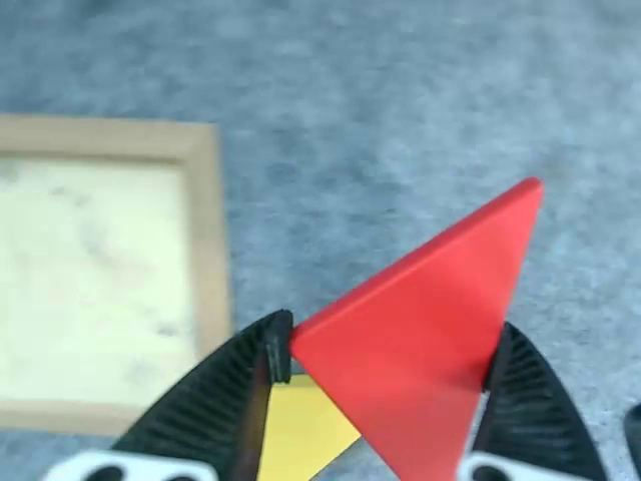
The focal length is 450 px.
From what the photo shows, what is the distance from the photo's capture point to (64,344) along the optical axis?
170 millimetres

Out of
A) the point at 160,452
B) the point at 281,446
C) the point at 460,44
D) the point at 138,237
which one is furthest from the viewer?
the point at 281,446

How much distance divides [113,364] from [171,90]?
0.104 meters

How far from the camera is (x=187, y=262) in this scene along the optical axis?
0.151 meters

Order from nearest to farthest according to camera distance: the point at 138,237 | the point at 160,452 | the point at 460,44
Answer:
the point at 160,452, the point at 460,44, the point at 138,237

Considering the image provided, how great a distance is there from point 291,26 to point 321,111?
0.024 metres

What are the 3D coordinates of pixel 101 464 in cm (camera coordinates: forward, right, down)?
(7.2, -3.7, 3.6)

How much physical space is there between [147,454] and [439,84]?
0.380ft

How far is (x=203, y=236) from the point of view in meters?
0.146

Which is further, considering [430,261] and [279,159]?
[279,159]

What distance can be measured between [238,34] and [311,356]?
0.091 meters

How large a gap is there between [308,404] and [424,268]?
89 millimetres

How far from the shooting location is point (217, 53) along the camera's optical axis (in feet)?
0.431

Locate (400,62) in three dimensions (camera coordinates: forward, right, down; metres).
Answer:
(0.129, 0.019, -0.051)

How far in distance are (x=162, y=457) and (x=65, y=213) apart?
0.105 metres

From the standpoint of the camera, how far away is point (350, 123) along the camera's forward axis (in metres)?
0.137

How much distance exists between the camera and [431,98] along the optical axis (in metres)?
0.132

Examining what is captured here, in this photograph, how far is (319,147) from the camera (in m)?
0.140

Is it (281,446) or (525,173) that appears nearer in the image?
(525,173)

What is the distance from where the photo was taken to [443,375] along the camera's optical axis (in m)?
0.112

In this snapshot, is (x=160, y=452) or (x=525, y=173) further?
(x=525, y=173)

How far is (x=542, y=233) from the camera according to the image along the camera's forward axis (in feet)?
0.478

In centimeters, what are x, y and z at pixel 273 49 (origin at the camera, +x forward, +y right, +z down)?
(13.0, -1.7, -5.5)
